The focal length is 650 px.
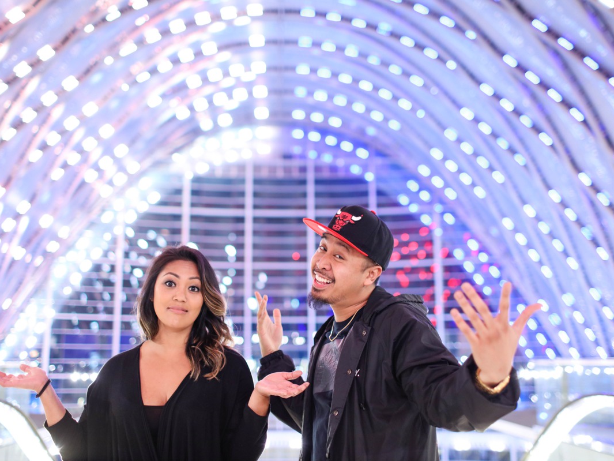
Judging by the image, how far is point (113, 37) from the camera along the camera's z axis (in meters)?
24.5

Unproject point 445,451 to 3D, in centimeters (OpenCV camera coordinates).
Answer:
(331, 529, 1553)

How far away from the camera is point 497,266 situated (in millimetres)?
34457

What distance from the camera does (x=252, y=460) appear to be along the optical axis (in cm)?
422

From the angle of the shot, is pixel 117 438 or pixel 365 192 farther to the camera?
pixel 365 192

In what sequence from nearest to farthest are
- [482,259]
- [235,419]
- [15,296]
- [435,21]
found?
[235,419]
[435,21]
[15,296]
[482,259]

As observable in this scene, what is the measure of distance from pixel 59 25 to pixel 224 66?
41.9 feet

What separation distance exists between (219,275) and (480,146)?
1472 cm

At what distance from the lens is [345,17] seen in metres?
27.4

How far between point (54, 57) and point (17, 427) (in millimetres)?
19305

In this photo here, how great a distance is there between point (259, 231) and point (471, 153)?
39.1 ft

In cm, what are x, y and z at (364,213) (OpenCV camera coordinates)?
(35, -11, 398)

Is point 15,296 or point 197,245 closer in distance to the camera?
point 15,296

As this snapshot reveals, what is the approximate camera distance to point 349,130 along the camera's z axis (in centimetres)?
3883

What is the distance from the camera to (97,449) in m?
4.13

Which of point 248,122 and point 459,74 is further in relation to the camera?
point 248,122

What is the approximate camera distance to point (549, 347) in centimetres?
3218

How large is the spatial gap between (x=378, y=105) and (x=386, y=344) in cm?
3354

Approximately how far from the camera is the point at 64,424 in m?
4.21

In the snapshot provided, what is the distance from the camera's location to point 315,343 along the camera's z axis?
14.2ft

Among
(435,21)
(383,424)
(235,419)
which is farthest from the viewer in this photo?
(435,21)

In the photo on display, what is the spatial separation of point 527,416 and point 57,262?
2341 centimetres

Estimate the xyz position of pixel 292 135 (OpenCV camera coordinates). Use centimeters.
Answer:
(-85, -562, 3828)
